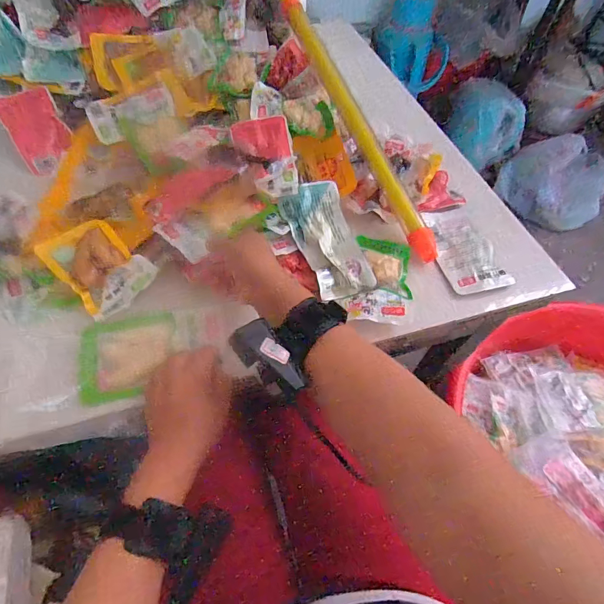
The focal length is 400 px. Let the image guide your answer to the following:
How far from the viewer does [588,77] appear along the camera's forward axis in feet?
3.376

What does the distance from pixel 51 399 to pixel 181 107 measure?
42.4 centimetres

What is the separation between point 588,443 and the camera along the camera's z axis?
745 mm

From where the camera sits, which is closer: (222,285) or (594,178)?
(222,285)

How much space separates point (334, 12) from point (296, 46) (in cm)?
65.0

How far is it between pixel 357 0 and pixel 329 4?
0.246 ft

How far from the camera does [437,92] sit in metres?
1.130

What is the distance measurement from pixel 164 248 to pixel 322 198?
205mm

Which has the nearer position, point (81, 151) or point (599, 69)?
point (81, 151)

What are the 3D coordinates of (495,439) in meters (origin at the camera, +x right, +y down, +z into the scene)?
(0.364, 0.259, 0.748)

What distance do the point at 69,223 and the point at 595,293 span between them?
1449mm

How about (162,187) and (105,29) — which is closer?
(162,187)

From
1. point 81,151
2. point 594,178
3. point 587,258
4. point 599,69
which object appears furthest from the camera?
point 587,258

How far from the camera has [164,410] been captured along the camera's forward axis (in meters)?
0.345

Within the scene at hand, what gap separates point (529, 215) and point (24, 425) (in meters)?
1.372

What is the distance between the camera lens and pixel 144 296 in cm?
42.7

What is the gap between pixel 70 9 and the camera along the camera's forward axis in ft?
1.853

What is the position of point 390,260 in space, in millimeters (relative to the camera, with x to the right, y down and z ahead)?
(107, -51, 485)

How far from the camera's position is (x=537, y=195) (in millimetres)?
1183

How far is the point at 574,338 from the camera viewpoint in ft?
2.920

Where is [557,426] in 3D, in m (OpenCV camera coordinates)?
(0.485, 0.236, 0.753)

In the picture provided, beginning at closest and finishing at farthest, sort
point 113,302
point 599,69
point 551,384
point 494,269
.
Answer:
point 113,302 → point 494,269 → point 551,384 → point 599,69

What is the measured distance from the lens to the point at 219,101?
57.9 cm
